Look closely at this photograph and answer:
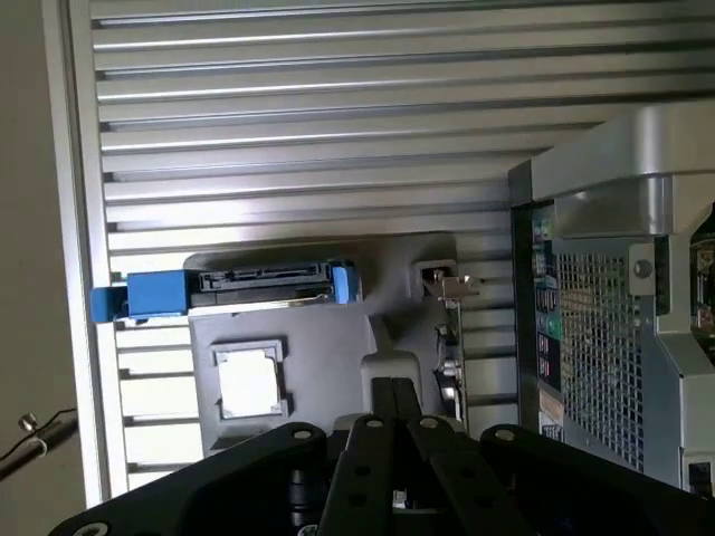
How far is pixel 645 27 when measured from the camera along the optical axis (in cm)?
34.8

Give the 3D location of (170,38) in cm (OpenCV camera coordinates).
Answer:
(-14.8, -18.7, 34.6)

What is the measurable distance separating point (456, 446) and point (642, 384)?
6.54 inches

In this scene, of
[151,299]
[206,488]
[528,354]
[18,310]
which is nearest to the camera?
[206,488]

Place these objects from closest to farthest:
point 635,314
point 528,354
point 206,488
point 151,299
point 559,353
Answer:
point 206,488 < point 151,299 < point 635,314 < point 559,353 < point 528,354

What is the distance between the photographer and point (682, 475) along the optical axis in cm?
19.3

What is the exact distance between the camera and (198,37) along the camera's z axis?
0.346 m

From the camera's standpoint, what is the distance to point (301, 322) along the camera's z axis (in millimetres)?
348

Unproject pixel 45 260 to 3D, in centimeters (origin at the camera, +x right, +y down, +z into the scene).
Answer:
(-86.5, -3.4, 120.5)

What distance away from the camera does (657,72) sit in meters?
0.348

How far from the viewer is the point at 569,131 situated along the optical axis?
0.349 m

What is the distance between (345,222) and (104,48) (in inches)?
9.39

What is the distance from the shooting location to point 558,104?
0.348 metres

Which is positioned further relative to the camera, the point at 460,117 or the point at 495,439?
the point at 460,117

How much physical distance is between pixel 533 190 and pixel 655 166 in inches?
4.18

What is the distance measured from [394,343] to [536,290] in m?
0.116

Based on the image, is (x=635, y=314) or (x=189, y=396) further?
(x=189, y=396)

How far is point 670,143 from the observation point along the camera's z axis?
0.615 feet

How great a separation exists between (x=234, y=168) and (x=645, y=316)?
0.966 feet

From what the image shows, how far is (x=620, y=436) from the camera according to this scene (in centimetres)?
23.5

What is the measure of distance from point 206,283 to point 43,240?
128.8cm

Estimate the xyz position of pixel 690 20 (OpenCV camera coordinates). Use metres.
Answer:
(0.267, -0.202, 0.348)

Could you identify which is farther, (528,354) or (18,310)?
(18,310)
